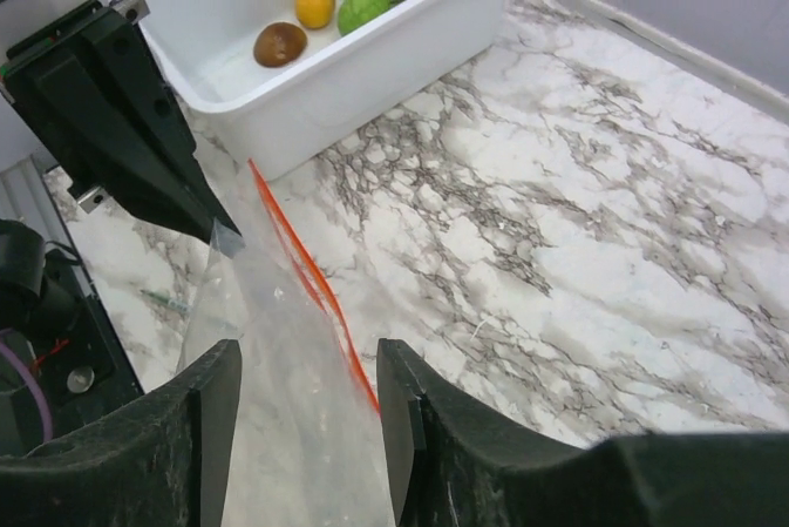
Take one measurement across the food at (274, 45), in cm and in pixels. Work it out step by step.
True size ≈ 7.2 cm
Edges: (254, 45), (306, 45)
Size in pixels = 306 - 254 = 52 px
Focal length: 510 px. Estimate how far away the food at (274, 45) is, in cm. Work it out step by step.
Depth = focal length · true size / size in pixels = 510 · 7.2 / 52 = 70.6 cm
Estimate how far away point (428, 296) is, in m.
0.505
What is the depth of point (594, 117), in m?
0.574
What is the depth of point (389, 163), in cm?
59.5
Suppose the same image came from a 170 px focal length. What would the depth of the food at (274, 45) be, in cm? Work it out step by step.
Depth = focal length · true size / size in pixels = 170 · 7.2 / 52 = 23.5 cm
